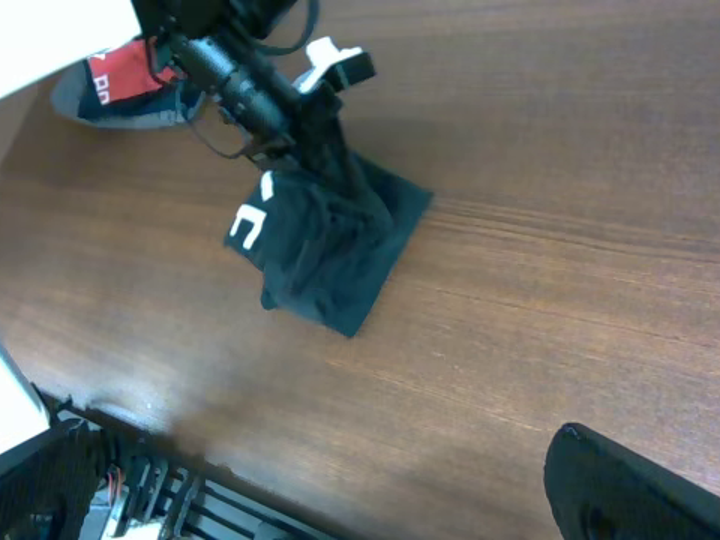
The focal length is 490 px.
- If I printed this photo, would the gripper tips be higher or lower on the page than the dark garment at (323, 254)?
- lower
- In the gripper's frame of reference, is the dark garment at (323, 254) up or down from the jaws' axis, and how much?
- down: 13.9 centimeters
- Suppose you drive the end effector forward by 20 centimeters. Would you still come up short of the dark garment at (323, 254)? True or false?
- true
